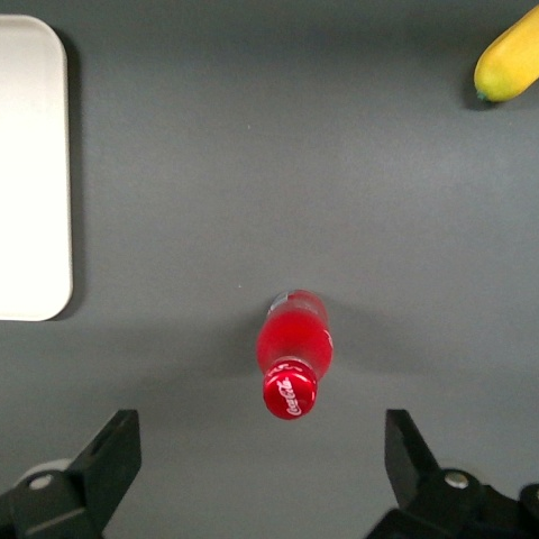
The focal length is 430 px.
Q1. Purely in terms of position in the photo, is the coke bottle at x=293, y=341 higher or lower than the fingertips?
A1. The coke bottle at x=293, y=341 is higher in the photo.

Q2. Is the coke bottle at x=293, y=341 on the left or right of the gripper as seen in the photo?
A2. I'd say right.

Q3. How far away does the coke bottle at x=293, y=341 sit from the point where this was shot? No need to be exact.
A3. Approximately 26 centimeters.

